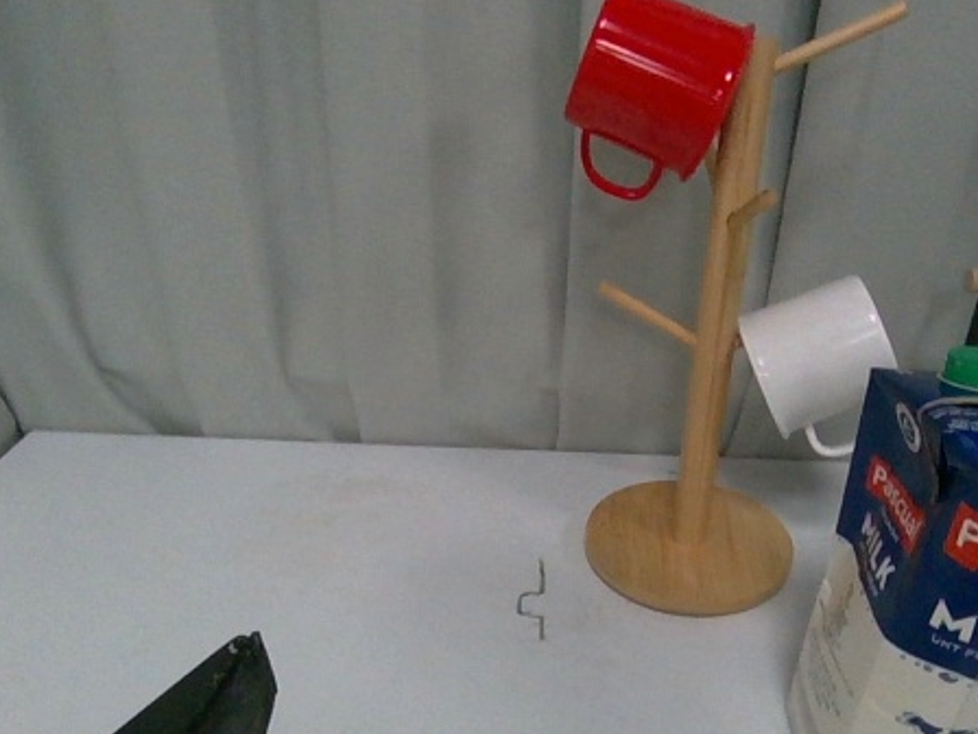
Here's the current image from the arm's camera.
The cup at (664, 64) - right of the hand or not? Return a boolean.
true
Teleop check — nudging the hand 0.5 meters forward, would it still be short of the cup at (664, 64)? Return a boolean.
false
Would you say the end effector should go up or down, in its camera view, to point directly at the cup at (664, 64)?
up
